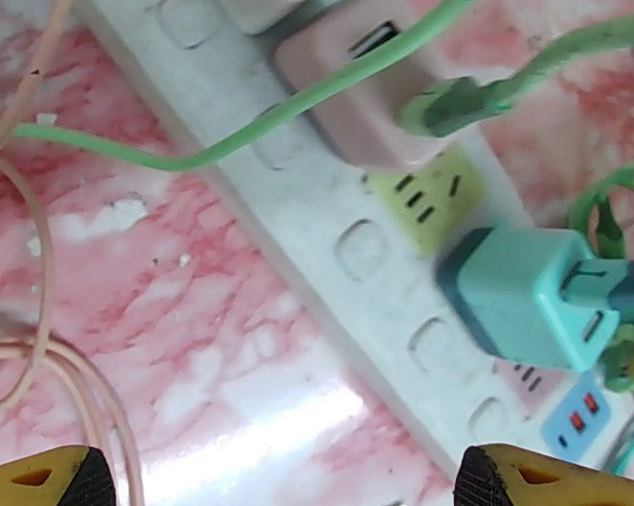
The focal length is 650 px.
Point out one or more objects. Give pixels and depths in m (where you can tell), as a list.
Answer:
- white power strip [262, 149]
- pink charger [350, 98]
- light teal charger [528, 309]: 0.174 m

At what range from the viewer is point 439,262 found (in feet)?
0.671

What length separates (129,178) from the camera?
19.1 centimetres

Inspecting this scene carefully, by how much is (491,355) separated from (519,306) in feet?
0.145

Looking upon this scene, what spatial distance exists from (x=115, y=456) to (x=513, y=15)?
0.747 feet

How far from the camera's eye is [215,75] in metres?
0.168

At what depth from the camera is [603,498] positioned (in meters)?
0.071

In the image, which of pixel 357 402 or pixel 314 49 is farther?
pixel 357 402

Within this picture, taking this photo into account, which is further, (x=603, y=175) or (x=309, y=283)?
(x=603, y=175)

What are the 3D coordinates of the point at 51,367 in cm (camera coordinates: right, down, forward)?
(-8.1, 3.7, 18.5)

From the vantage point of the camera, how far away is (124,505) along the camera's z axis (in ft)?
0.650

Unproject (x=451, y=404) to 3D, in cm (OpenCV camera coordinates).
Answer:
(4.6, 5.2, 21.2)

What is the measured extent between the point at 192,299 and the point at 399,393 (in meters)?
0.072

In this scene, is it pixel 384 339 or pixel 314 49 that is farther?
pixel 384 339

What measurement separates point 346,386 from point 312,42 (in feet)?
0.422

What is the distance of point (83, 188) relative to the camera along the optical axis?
185mm

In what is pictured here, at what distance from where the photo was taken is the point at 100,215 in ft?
0.617

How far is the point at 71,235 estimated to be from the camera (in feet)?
0.606
